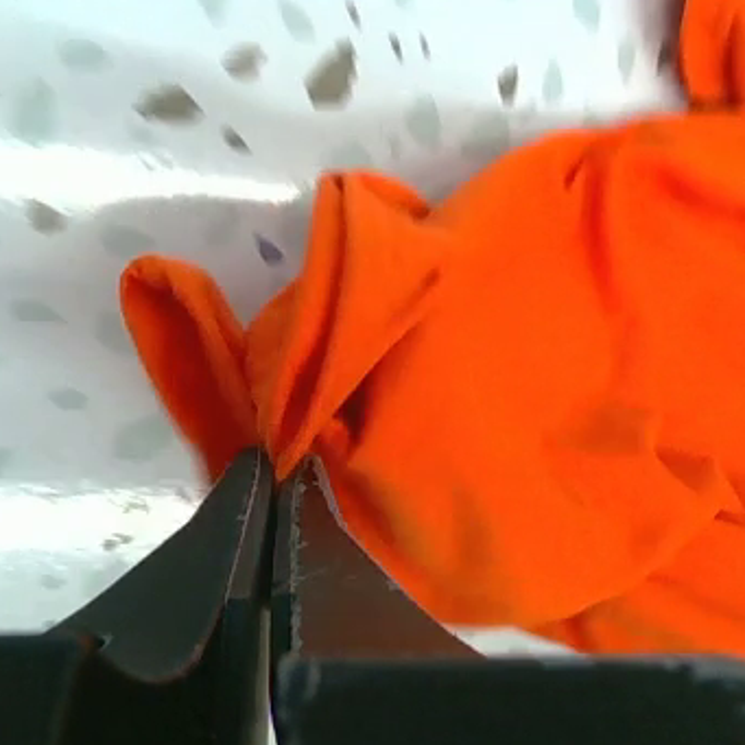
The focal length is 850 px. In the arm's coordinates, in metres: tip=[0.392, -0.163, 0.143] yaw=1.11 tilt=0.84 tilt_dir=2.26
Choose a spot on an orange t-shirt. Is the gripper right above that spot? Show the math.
Orange t-shirt: pixel (597, 389)
Going straight down, the gripper lands at: (120, 366)
Error right in the picture ≈ 0.164 m
Error up in the picture ≈ -0.013 m
Picture right, in the arm's axes = (cos(yaw), sin(yaw)) = (cos(1.11), sin(1.11)) = (0.445, 0.896)
Picture up, in the arm's axes = (-sin(yaw), cos(yaw)) = (-0.896, 0.445)
Move = error right · picture right + error up · picture up = 0.164 · (0.445, 0.896) + (-0.013) · (-0.896, 0.445) = (0.085, 0.141) m
Goal = tip + move = (0.392, -0.163) + (0.085, 0.141) = (0.477, -0.022) m
Length of the move = √(0.085² + 0.141²) = 0.165 m
Lined up (within 0.02 m)? 0.165 ≥ 0.02, so no
